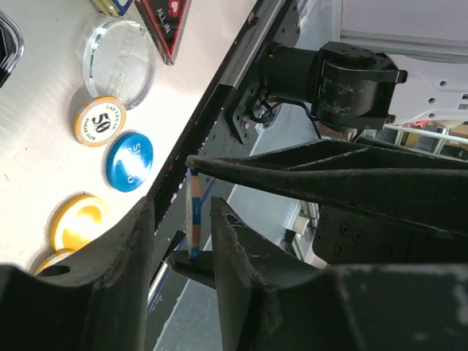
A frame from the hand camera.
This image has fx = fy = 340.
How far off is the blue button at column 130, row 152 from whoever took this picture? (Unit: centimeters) 27.7cm
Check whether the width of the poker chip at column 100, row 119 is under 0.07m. yep
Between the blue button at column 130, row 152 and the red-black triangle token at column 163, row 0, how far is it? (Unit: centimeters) 11.8cm
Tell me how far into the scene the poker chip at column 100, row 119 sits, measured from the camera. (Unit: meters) 0.236m
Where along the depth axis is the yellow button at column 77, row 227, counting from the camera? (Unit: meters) 0.254m
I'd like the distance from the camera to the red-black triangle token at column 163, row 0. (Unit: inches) 10.0in
